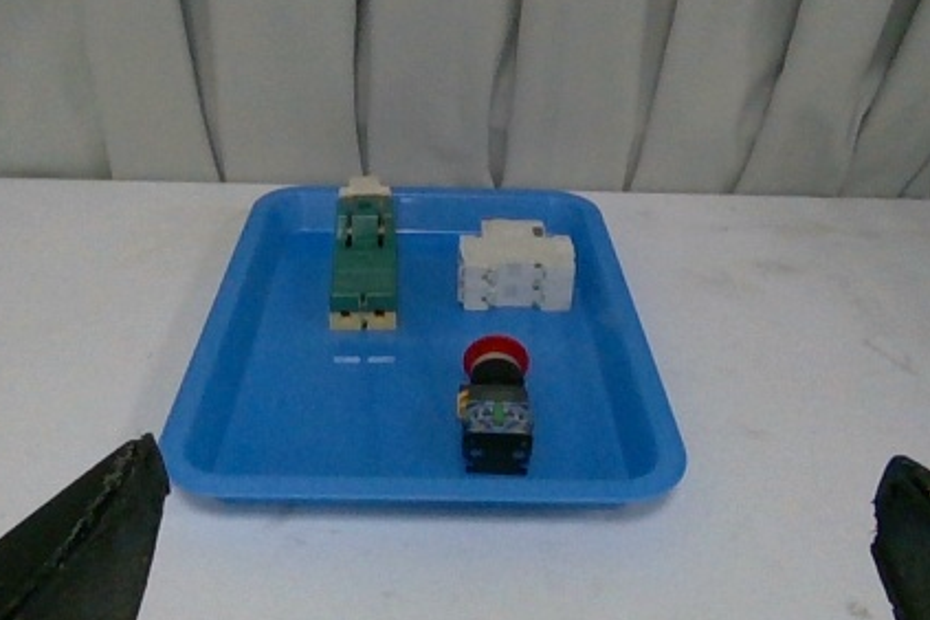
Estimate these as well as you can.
Hit the blue tray located at (293, 410) sideways toward the nearest side edge of the frame. Which way is that, left or right?
Answer: left
From which side should air be blown at the blue tray located at (293, 410) to move it away from the photo's middle, right or left?
Answer: right
